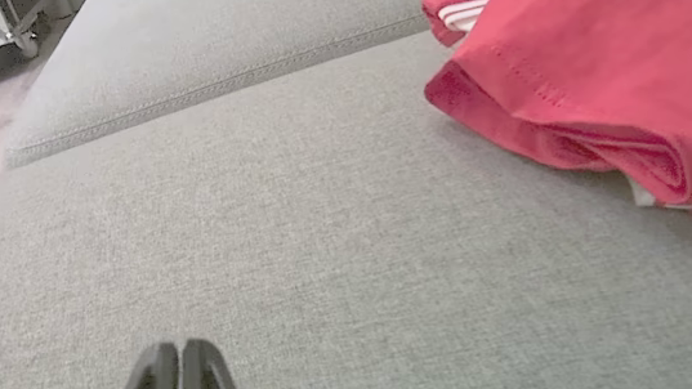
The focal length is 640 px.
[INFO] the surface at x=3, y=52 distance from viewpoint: 2.684m
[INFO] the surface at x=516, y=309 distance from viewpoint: 0.210m
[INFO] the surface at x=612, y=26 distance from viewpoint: 0.270m
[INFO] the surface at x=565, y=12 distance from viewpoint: 0.276m
